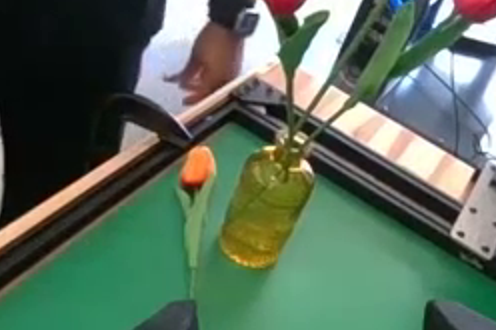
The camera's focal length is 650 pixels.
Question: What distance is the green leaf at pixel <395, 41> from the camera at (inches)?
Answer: Approx. 16.9 inches.

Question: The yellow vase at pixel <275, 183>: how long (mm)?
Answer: Approx. 124 millimetres.

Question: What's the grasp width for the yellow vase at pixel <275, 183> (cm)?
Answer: Approx. 6.1 centimetres.

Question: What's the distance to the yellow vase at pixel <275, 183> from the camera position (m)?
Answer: Approx. 0.549 metres.

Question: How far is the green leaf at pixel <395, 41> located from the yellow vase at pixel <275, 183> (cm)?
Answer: Approx. 16.6 centimetres.

